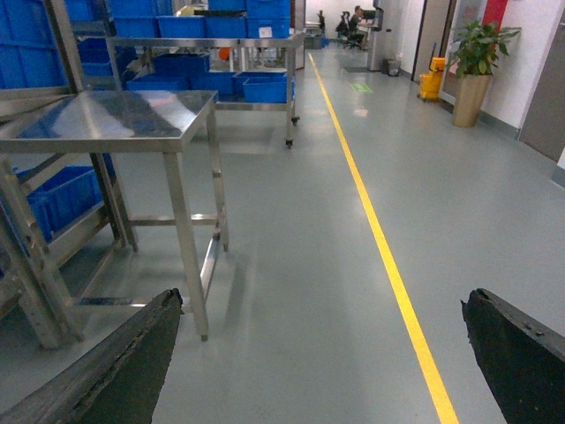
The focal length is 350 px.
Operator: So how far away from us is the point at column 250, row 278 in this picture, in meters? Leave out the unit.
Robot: 1.643
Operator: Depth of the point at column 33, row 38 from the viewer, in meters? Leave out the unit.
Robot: 1.272
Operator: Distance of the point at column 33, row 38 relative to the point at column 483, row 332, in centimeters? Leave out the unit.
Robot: 167.2
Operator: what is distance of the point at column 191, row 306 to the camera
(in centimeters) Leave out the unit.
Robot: 124.9
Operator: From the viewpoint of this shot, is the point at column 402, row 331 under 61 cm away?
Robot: No
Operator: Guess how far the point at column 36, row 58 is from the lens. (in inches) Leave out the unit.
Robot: 50.7
